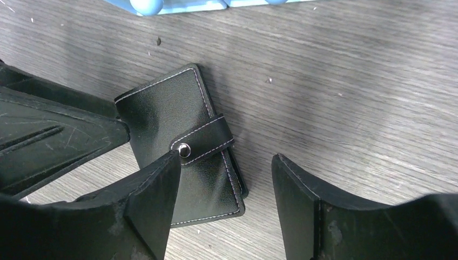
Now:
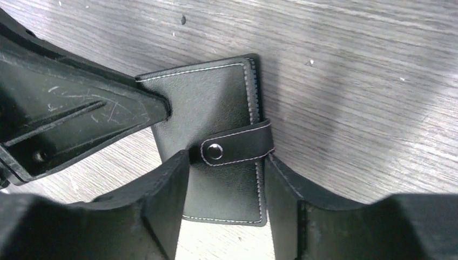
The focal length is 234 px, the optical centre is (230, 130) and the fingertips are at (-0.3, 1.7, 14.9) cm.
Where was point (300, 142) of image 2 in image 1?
[262, 149]
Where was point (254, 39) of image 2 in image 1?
[222, 60]
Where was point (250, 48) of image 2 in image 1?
[219, 67]
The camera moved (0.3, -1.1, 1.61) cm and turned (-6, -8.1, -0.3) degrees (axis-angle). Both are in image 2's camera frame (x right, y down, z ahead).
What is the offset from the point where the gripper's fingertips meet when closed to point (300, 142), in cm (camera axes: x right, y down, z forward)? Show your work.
In image 1: (262, 149)
Lens distortion: small
Corrected for the turn = (262, 149) rotated by (6, 8.1, 0.3) degrees = (296, 125)
Disparity in y = 125 - 142 = -17 px
Pixels from centre = 125 - 130 = -5 px
Depth = (focal length * move down - pixels from centre * move ahead) / disparity = (234 * (-1.1) - (-5) * 1.61) / (-17) = (-257.4 - (-8.05)) / (-17) = -249.35 / (-17) = 14.7 cm
Right of the camera = (x - centre x) * depth / focal length = (300 - 230) * 14.7 / 234 = 4.4 cm
Down from the camera = (y - centre y) * depth / focal length = (142 - 130) * 14.7 / 234 = 0.8 cm
From the fingertips = (right, down, depth) - fingertips = (4.4, 0.8, 14.7) - (-0.3, 1.7, 14.9) = (4.7, -0.9, -0.2) cm
Between the fingers? maybe
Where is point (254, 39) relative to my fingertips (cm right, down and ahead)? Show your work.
In image 1: (222, 60)
Lens distortion: small
Corrected for the turn = (222, 60) rotated by (6, 8.1, 0.3) degrees = (256, 32)
Disparity in y = 32 - 39 = -7 px, too small to triangulate
Depth by eye: about 14.1 cm
Right of the camera = (x - centre x) * depth / focal length = (254 - 230) * 14.1 / 234 = 1.4 cm
Down from the camera = (y - centre y) * depth / focal length = (39 - 130) * 14.1 / 234 = -5.5 cm
From the fingertips = (right, down, depth) - fingertips = (1.4, -5.5, 14.1) - (-0.3, 1.7, 14.9) = (1.7, -7.2, -0.8) cm
Between the fingers? no
